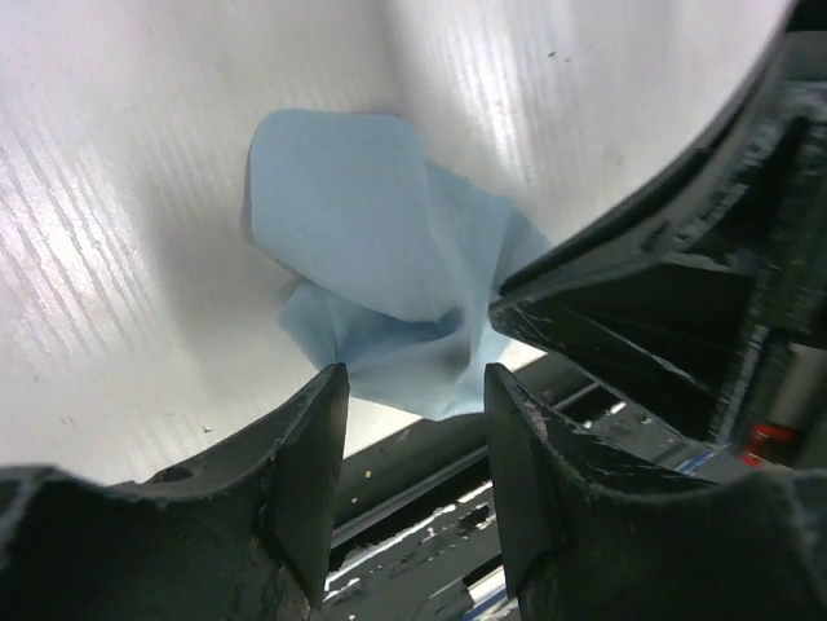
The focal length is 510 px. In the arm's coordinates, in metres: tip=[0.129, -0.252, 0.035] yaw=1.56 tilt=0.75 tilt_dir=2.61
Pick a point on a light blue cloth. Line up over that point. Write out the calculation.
Light blue cloth: pixel (375, 259)
Spot straight below the gripper: (397, 361)
Error right in the picture ≈ -0.004 m
Error up in the picture ≈ 0.032 m
Picture right, in the arm's axes = (cos(yaw), sin(yaw)) = (cos(1.56), sin(1.56)) = (0.011, 1.000)
Picture up, in the arm's axes = (-sin(yaw), cos(yaw)) = (-1.000, 0.011)
Move = error right × picture right + error up × picture up = -0.004 × (0.011, 1.000) + 0.032 × (-1.000, 0.011) = (-0.032, -0.004) m
Goal = tip + move = (0.129, -0.252) + (-0.032, -0.004) = (0.097, -0.256) m
Length of the move = √((-0.032)² + (-0.004)²) = 0.032 m
Lined up before moving (within 0.02 m)? 0.032 ≥ 0.02, so no
